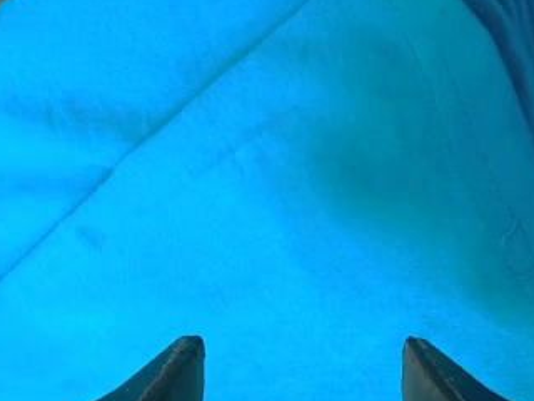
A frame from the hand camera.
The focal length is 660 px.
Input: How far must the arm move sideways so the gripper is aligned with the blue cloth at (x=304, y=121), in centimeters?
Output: 0.1 cm right
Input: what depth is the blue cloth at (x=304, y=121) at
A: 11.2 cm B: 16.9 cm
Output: B
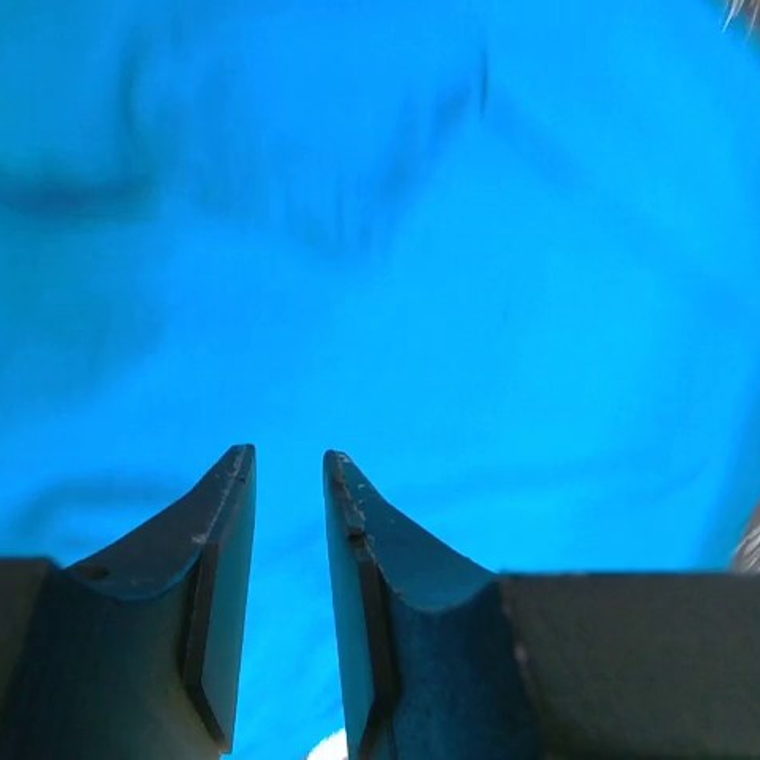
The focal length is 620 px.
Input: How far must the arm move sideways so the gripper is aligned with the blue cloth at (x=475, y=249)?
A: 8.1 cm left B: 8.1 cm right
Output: B
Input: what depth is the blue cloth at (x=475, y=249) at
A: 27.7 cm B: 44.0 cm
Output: A
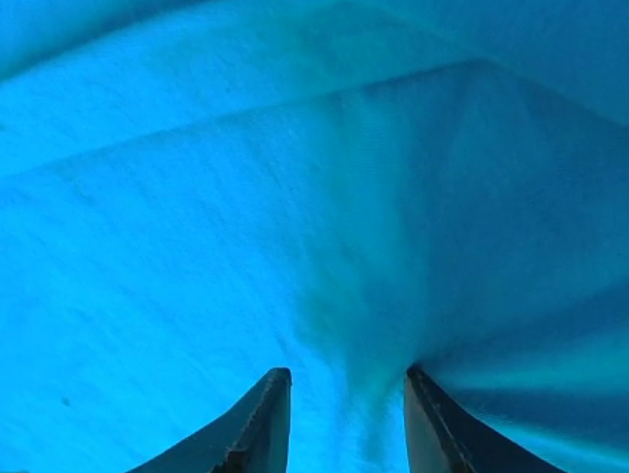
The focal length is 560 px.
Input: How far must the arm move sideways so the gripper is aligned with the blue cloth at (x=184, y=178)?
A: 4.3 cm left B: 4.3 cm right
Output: A
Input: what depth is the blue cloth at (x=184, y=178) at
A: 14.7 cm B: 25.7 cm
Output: A
